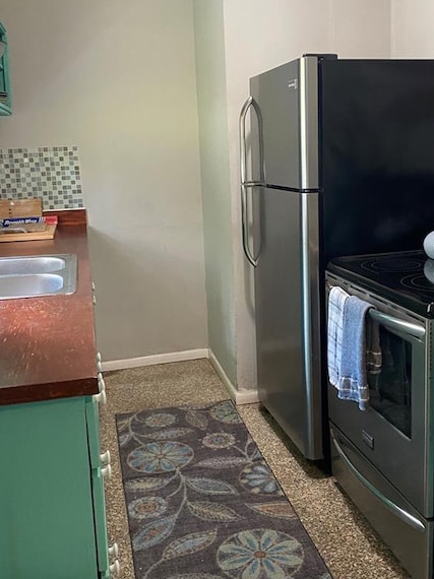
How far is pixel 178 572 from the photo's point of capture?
7.14 feet

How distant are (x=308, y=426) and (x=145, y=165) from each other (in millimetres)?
1930

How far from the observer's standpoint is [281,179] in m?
2.74

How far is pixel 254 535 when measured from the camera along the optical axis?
233cm

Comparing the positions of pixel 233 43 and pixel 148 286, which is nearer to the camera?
pixel 233 43

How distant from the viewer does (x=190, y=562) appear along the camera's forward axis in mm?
2222

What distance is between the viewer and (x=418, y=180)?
2562mm

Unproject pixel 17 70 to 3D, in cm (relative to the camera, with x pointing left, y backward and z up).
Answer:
(110, -364, 121)

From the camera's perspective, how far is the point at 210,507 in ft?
8.29

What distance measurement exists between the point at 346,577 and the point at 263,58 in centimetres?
230

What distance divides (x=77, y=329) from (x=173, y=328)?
2.45 meters

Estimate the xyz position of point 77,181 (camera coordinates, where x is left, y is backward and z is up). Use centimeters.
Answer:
(80, -383, 63)

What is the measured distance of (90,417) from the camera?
1345 millimetres

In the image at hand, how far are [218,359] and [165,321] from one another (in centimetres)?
42

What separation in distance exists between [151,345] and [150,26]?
74.6 inches

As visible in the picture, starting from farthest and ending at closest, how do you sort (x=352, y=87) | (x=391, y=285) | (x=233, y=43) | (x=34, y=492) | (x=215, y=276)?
(x=215, y=276) → (x=233, y=43) → (x=352, y=87) → (x=391, y=285) → (x=34, y=492)

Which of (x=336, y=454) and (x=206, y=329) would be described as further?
(x=206, y=329)

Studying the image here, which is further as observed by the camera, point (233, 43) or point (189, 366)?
point (189, 366)

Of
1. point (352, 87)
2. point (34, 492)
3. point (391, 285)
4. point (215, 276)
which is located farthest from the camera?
point (215, 276)

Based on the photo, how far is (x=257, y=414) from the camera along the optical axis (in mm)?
3340

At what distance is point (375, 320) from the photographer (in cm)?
209

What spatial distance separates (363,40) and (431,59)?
2.11ft

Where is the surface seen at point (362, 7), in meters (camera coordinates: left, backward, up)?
(-0.72, -3.17, 1.40)
